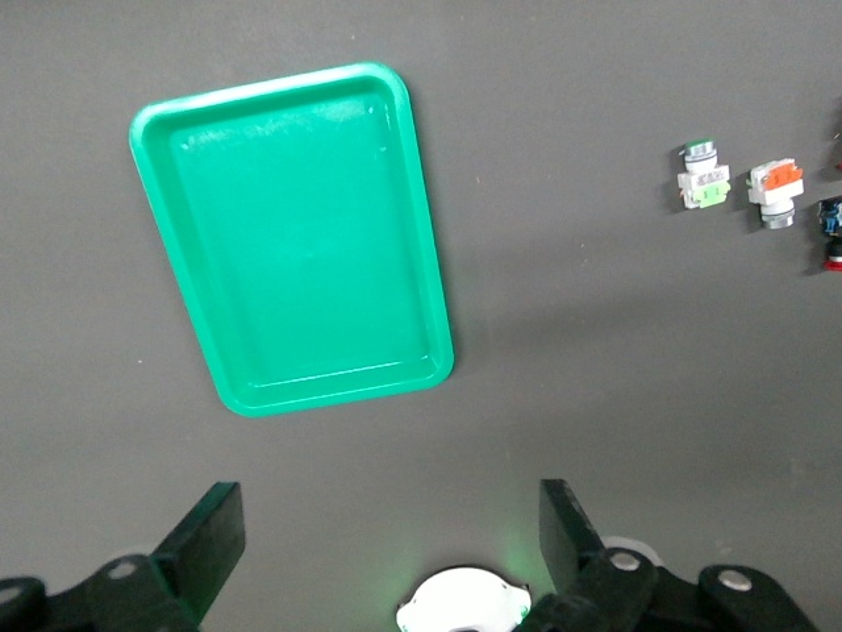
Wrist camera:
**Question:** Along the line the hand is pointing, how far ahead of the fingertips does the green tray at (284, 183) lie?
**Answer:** I'd say 14.3 in.

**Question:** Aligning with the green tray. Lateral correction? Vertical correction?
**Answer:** The move is 5.2 in to the left and 6.7 in up.

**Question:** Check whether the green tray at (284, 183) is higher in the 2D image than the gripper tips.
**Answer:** Yes.

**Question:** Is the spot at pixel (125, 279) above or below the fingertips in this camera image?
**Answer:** The spot at pixel (125, 279) appears above the fingertips in the camera image.

